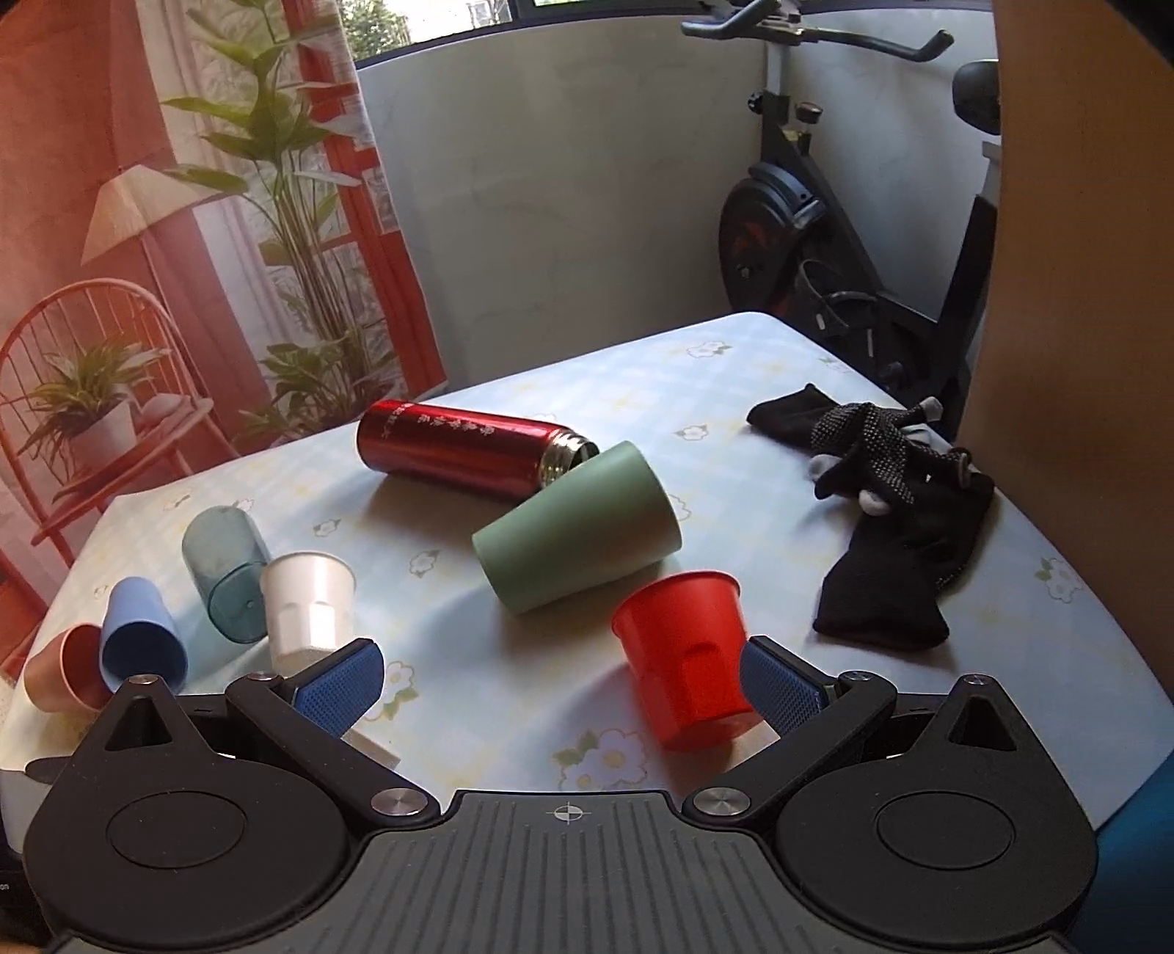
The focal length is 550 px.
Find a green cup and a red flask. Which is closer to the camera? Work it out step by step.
Green cup: pixel (605, 521), depth ≈ 28.7 cm
Red flask: pixel (495, 455), depth ≈ 36.8 cm
Depths: 28.7 < 36.8
Closer to the camera: green cup
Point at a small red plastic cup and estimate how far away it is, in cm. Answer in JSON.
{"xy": [682, 630], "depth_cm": 22.8}
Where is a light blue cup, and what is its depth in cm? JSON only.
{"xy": [140, 637], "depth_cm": 31.4}
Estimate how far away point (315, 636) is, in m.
0.282
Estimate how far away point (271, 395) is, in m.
0.957
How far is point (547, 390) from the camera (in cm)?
52.3
